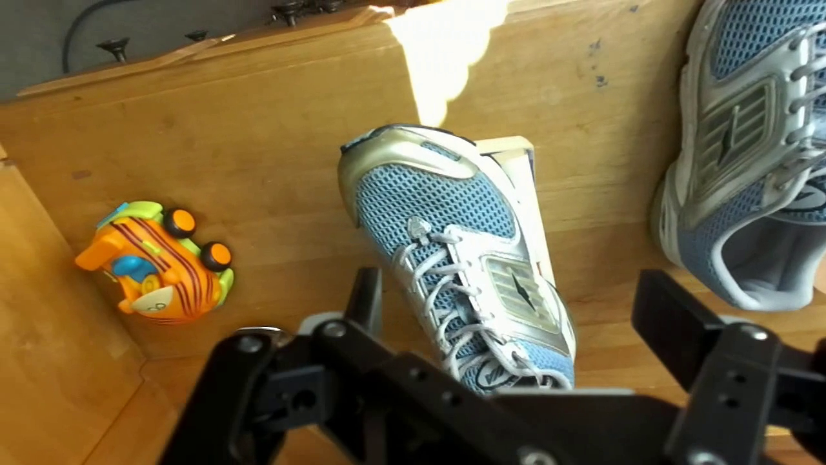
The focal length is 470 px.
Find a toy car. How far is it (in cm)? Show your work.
Pixel: (169, 258)
Edges: (105, 217), (209, 311)
Span in pixels = sqrt((209 - 105)**2 + (311 - 217)**2) = 140 px
Real span ~ 11.7 cm
Depth = focal length * real span / span in pixels = 470 * 11.7 / 140 = 39.3 cm
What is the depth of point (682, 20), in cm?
32.1
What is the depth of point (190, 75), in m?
0.374
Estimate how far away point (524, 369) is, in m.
0.298
